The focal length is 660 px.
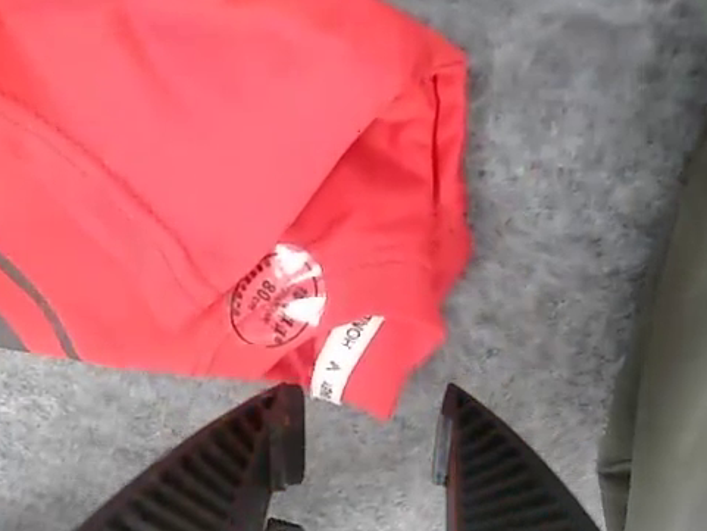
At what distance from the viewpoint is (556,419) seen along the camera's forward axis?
223 mm

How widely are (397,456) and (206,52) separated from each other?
0.149m

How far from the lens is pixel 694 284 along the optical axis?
166 mm

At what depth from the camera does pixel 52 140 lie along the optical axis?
17.9 centimetres

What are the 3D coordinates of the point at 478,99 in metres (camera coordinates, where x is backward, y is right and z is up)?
(-0.173, 0.032, 0.043)

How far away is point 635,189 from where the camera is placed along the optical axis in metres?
0.183

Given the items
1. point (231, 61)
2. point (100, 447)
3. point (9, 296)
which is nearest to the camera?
point (231, 61)

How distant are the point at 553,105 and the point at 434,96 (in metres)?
0.033

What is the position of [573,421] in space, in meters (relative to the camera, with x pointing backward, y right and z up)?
(-0.223, 0.075, -0.053)

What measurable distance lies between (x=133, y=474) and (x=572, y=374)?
163 mm

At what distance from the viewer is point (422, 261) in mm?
176

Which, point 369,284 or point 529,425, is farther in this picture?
point 529,425

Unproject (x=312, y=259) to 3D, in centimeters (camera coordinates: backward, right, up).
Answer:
(-17.8, -1.1, 0.2)

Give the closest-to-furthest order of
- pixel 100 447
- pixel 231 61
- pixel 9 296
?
pixel 231 61 < pixel 9 296 < pixel 100 447

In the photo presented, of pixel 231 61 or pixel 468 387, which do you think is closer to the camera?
pixel 231 61

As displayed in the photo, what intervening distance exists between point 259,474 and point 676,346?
12.1cm

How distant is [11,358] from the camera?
0.729 feet

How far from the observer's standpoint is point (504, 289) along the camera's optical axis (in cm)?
19.9

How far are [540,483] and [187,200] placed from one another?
11.9 cm

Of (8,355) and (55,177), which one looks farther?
(8,355)

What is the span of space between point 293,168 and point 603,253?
0.304 feet

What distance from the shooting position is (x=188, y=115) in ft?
0.565

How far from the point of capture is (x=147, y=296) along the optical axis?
0.194m
